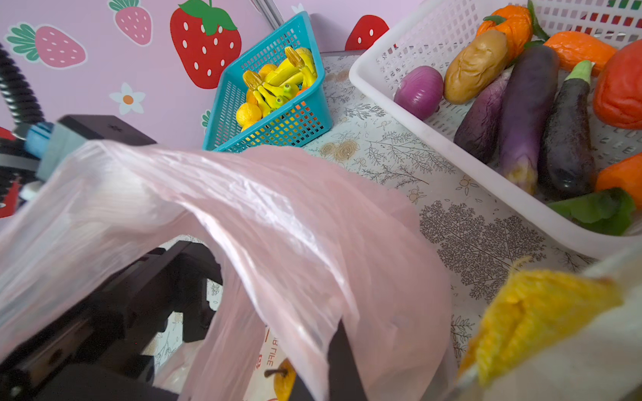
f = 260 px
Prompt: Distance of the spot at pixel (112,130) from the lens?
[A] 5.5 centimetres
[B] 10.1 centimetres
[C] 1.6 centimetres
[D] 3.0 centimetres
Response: [B] 10.1 centimetres

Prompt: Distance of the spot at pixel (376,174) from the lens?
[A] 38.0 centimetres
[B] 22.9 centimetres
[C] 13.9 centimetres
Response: [A] 38.0 centimetres

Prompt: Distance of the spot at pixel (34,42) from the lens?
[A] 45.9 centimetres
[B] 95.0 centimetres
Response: [A] 45.9 centimetres

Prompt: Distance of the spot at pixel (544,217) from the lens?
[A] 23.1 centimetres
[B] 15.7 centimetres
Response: [B] 15.7 centimetres

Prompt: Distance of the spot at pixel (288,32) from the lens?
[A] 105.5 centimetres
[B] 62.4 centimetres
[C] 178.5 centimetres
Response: [B] 62.4 centimetres

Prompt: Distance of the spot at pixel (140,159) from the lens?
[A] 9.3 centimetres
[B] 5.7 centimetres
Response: [A] 9.3 centimetres

